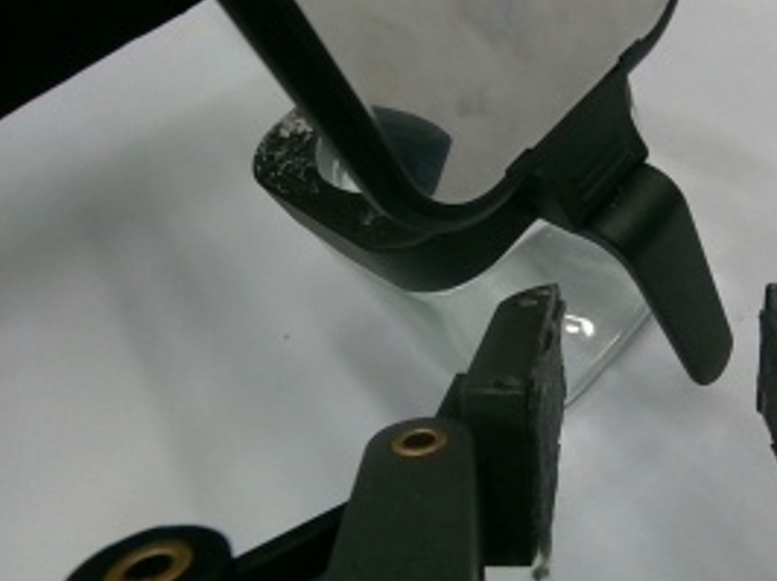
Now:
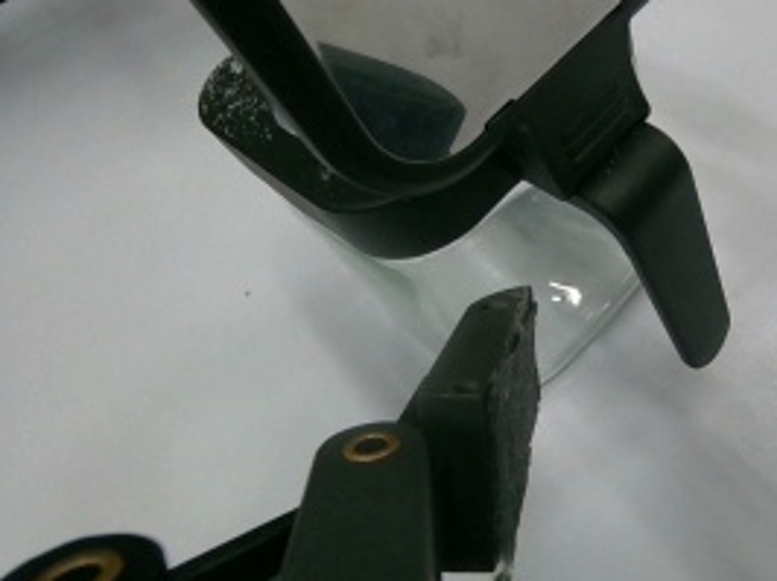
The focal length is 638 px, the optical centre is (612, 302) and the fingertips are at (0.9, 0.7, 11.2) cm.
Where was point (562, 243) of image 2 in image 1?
[575, 278]
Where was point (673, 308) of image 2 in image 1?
[678, 329]
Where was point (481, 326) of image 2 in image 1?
[514, 323]
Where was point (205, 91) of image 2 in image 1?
[259, 154]
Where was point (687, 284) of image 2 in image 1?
[691, 307]
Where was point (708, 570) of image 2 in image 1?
[722, 576]
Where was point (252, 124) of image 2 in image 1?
[301, 180]
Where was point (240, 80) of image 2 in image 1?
[289, 142]
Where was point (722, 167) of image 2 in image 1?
[721, 202]
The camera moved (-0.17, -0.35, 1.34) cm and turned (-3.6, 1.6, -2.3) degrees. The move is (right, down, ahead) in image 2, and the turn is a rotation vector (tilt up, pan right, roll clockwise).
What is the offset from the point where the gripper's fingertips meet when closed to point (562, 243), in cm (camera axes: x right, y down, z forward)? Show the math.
Match in image 1: (575, 278)
Lens distortion: small
With the camera's turn undone = (575, 278) rotated by (3.6, -1.6, 2.3) degrees = (559, 236)
Shift in y = 236 - 243 = -7 px, too small to triangulate
Depth by eye ~ 19.4 cm
Right of the camera = (x - centre x) * depth / focal length = (562 - 612) * 19.4 / 638 = -1.5 cm
Down from the camera = (y - centre y) * depth / focal length = (243 - 302) * 19.4 / 638 = -1.8 cm
Offset = (right, down, depth) - fingertips = (-1.5, -1.8, 19.4) - (0.9, 0.7, 11.2) = (-2.4, -2.5, 8.2) cm
Between the fingers? no
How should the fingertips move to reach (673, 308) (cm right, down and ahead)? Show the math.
Match in image 1: (678, 329)
Lens distortion: small
With the camera's turn undone = (678, 329) rotated by (3.6, -1.6, 2.3) degrees = (660, 291)
Shift in y = 291 - 308 = -17 px
Pixels from centre = 291 - 302 = -11 px
Depth = (focal length * move down - pixels from centre * move ahead) / shift = (638 * (-0.35) - (-11) * 1.34) / (-17) = (-223.3 - (-14.74)) / (-17) = -208.56 / (-17) = 12.3 cm
Right of the camera = (x - centre x) * depth / focal length = (673 - 612) * 12.3 / 638 = 1.2 cm
Down from the camera = (y - centre y) * depth / focal length = (308 - 302) * 12.3 / 638 = 0.1 cm
Offset = (right, down, depth) - fingertips = (1.2, 0.1, 12.3) - (0.9, 0.7, 11.2) = (0.3, -0.6, 1.1) cm
Between the fingers? maybe
